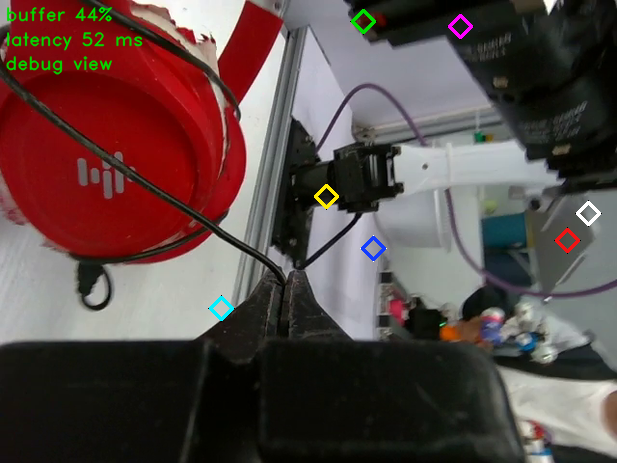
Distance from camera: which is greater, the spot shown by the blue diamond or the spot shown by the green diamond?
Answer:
spot shown by the blue diamond
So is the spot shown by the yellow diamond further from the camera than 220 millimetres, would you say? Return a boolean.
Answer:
true
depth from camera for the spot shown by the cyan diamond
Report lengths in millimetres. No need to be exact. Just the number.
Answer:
393
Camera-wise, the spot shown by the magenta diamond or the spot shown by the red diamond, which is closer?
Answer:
spot shown by the magenta diamond
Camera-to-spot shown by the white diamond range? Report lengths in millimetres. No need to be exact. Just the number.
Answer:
691
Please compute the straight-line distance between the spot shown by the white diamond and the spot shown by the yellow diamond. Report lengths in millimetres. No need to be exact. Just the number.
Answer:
527
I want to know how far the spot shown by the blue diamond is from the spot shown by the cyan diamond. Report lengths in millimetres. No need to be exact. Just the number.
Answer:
573
